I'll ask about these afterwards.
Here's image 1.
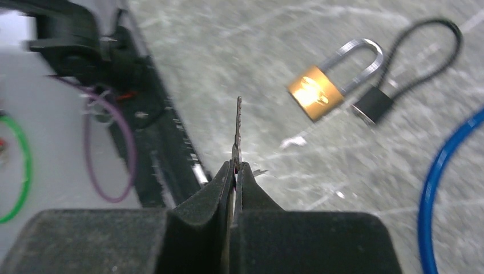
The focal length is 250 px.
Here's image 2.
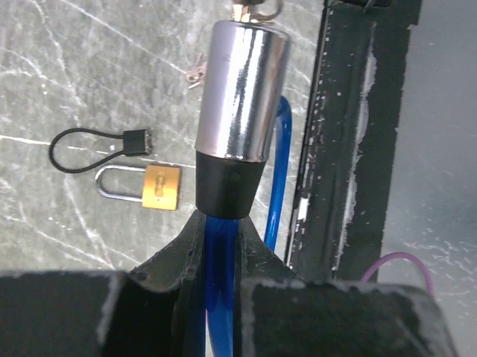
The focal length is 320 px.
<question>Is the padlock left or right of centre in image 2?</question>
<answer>Left.</answer>
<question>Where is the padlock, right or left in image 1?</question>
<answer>Right.</answer>
